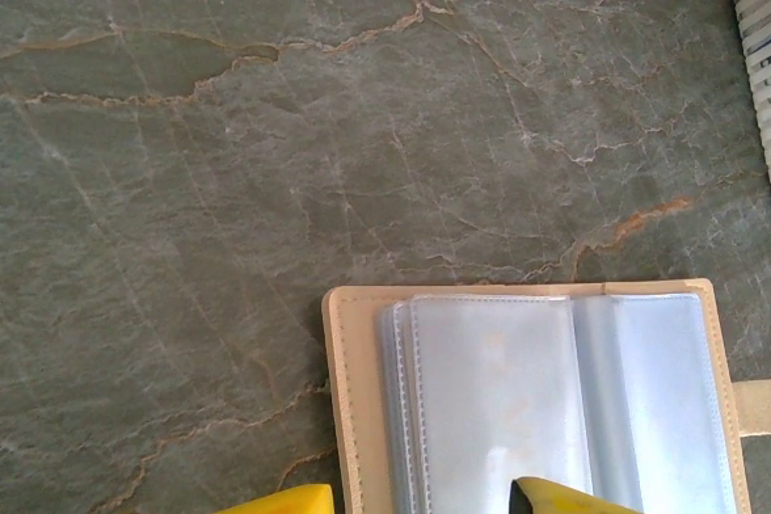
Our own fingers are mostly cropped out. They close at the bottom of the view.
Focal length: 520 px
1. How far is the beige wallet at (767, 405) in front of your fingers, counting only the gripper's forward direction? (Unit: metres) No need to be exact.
Around 0.10 metres forward.
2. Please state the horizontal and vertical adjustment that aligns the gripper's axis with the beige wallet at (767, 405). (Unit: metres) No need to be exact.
Go 0.14 metres right and 0.05 metres down.
